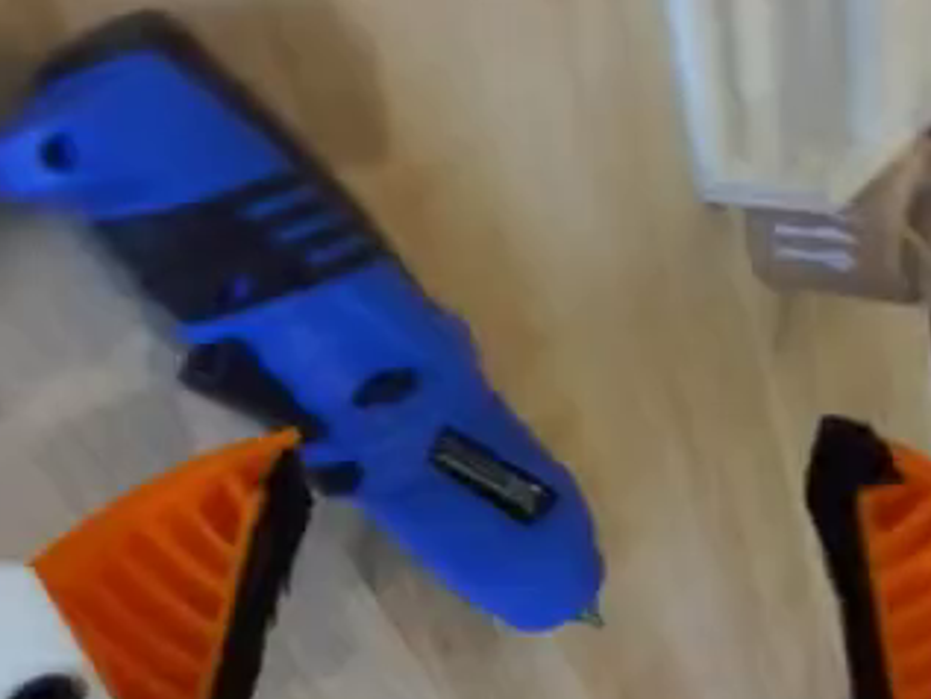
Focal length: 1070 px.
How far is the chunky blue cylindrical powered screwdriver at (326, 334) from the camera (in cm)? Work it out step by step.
Actual span ≈ 4.6 cm
Endpoints: (248, 412), (401, 262)
Span in the image = √((401 − 248)² + (412 − 262)²) = 214 px
Depth = focal length × actual span / span in the image = 1070 × 4.6 / 214 = 23.0 cm
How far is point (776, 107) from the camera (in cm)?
35.3
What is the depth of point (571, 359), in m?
0.352
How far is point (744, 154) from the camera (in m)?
0.363
